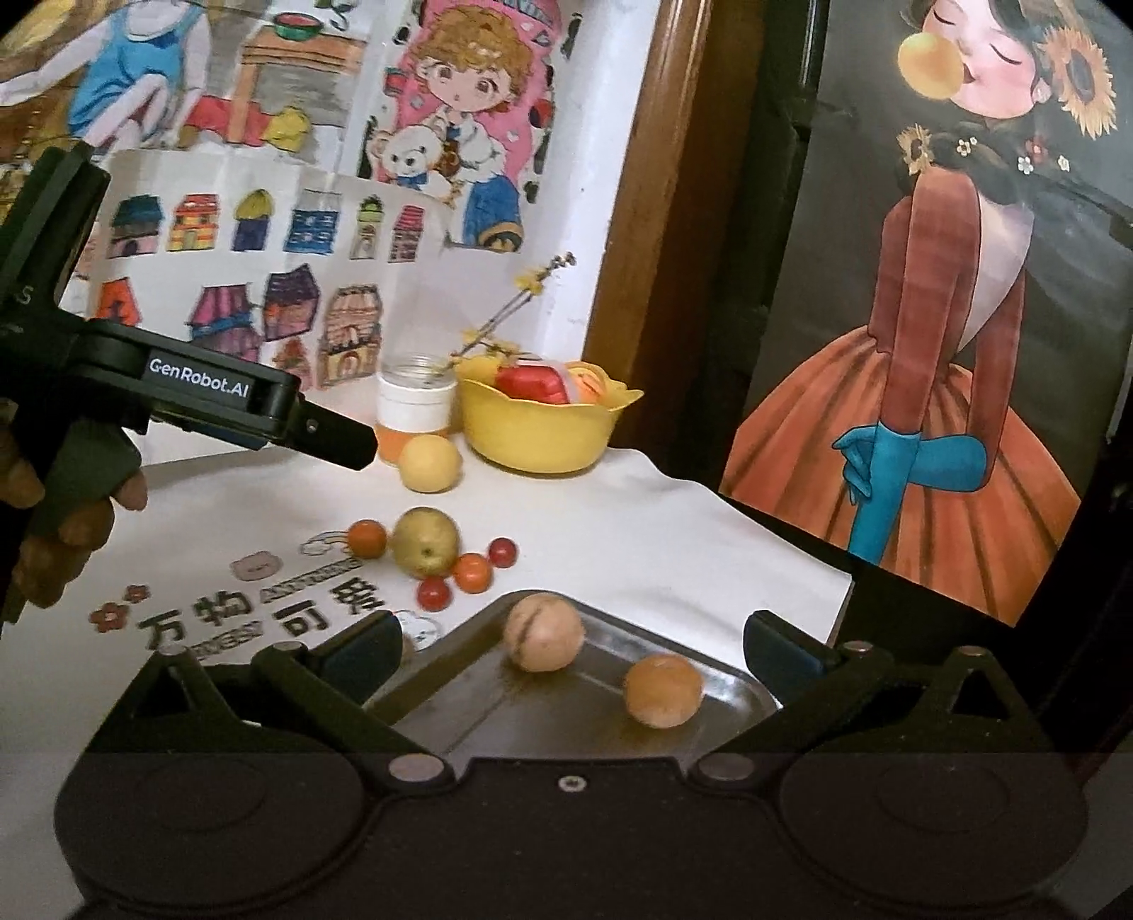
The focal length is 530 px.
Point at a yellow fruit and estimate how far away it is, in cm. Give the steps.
Location: (430, 463)
Edge pixels: (396, 464), (462, 464)
Apparent span = 462 - 396 = 66 px
True span ~ 6.3 cm
Depth = focal length * true span / apparent span = 530 * 6.3 / 66 = 50.6 cm
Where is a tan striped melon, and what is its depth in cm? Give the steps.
Location: (542, 633)
Edge pixels: (502, 633), (585, 633)
Apparent span = 585 - 502 = 83 px
True span ~ 5.1 cm
Depth = focal length * true span / apparent span = 530 * 5.1 / 83 = 32.6 cm
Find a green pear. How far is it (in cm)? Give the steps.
Location: (425, 542)
Edge pixels: (409, 574), (441, 511)
Apparent span = sqrt((441 - 409)**2 + (574 - 511)**2) = 71 px
True span ~ 5.1 cm
Depth = focal length * true span / apparent span = 530 * 5.1 / 71 = 38.1 cm
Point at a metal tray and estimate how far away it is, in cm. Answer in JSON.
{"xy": [728, 683], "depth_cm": 32.1}
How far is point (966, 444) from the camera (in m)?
0.629
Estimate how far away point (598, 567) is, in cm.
45.0
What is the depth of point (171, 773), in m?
0.044
